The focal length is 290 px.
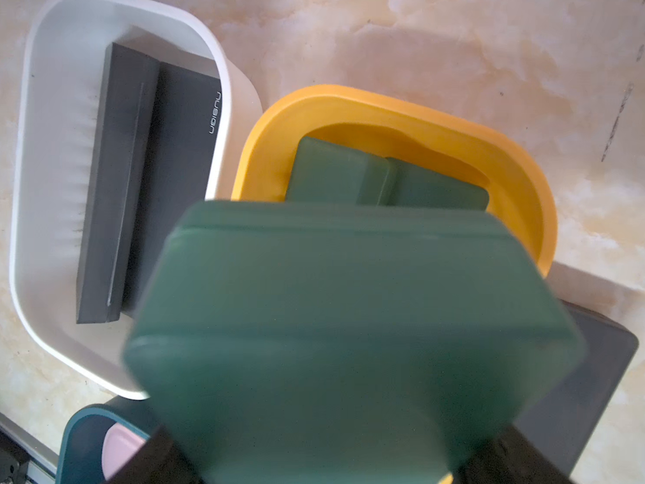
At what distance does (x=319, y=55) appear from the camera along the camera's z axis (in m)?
0.210

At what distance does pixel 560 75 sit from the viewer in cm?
17.2

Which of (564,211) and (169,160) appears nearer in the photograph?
(564,211)

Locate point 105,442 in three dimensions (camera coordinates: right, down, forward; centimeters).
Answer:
(-19.1, 16.4, 26.9)

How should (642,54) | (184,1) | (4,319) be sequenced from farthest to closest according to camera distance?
(4,319), (184,1), (642,54)

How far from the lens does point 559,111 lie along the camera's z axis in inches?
6.90

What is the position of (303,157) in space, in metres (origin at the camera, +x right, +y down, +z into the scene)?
(-0.012, -0.051, 0.189)

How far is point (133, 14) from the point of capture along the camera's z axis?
18.2 cm

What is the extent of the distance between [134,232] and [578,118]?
1.055 feet

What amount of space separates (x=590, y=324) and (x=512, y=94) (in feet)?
0.449

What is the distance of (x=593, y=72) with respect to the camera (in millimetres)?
168

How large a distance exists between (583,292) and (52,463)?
1.832 feet

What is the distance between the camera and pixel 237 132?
0.175m

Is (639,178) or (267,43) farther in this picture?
(267,43)

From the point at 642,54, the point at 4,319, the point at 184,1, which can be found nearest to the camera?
the point at 642,54

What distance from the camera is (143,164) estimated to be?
0.717ft

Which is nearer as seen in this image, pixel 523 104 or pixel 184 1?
pixel 523 104

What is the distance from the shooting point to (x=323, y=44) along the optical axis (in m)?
0.208

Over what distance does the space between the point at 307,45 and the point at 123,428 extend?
1.068ft

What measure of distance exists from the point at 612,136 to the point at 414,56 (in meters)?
0.129

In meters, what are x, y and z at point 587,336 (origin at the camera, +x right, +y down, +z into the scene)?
(0.153, 0.051, 0.167)

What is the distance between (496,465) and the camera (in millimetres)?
68

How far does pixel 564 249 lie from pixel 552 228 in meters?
0.079
